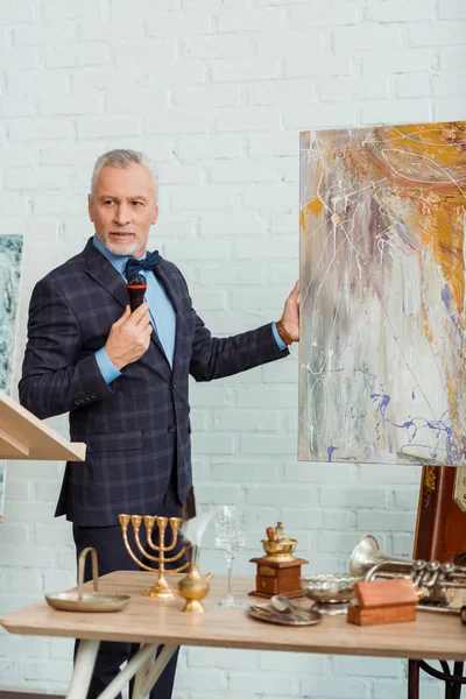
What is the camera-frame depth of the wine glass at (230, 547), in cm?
295.8
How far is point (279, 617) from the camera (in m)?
2.79
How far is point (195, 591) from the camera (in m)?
2.87
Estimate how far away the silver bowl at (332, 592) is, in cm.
286.1
